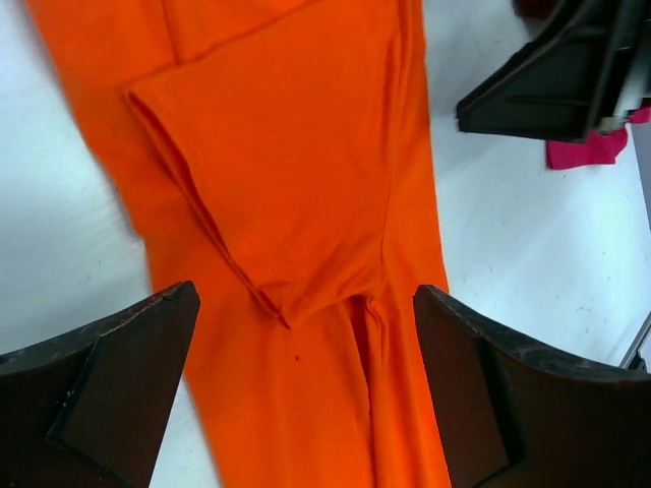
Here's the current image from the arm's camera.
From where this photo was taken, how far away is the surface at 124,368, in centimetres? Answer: It's roughly 9.8 cm from the lens.
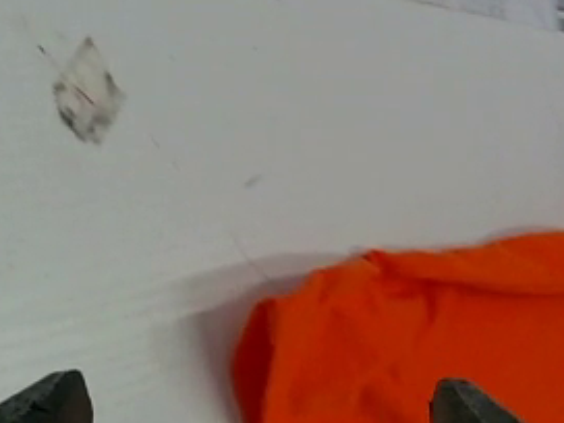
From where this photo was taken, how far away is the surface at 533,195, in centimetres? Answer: It's roughly 48.1 cm from the lens.
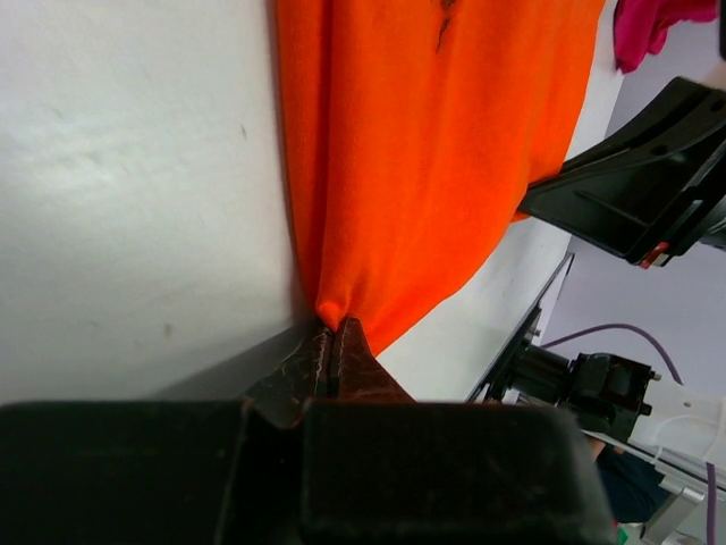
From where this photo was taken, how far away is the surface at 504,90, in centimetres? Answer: It's roughly 17.1 cm from the lens.
